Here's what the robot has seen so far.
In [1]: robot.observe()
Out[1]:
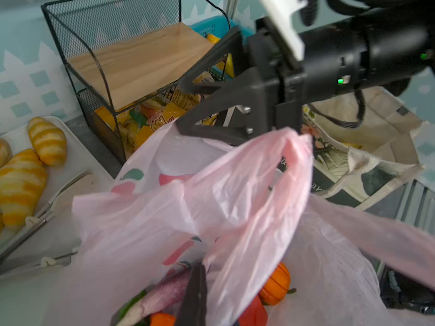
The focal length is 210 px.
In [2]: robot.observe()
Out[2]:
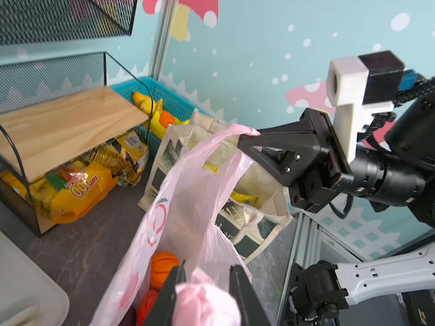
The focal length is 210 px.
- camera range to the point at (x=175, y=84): 805 mm
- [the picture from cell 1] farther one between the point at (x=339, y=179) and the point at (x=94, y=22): the point at (x=94, y=22)
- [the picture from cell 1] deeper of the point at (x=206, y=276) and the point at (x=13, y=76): the point at (x=13, y=76)
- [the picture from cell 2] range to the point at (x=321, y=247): 728 mm
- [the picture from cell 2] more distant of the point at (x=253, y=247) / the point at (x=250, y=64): the point at (x=250, y=64)
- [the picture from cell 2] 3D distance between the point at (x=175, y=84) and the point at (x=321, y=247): 742 mm
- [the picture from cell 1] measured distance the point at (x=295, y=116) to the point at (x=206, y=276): 125 mm
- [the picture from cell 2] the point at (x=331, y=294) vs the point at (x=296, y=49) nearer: the point at (x=331, y=294)
